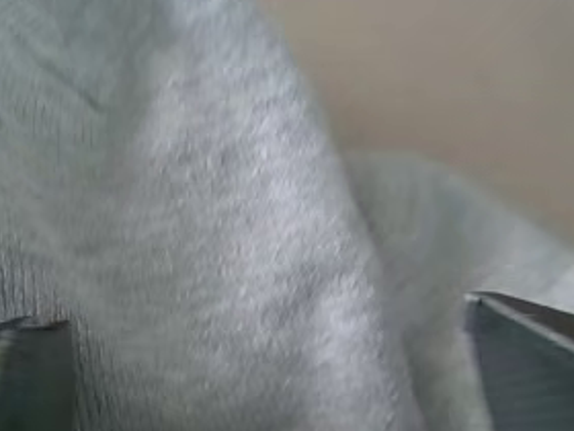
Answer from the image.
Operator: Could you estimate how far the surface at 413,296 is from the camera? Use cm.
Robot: Approximately 11.5 cm.
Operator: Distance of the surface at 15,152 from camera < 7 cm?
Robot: No.
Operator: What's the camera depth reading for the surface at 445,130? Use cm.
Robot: Approximately 13.9 cm.
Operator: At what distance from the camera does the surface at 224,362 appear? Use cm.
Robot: Approximately 10.5 cm.
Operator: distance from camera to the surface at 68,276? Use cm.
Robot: Approximately 10.5 cm.
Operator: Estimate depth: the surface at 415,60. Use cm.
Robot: Approximately 14.7 cm.
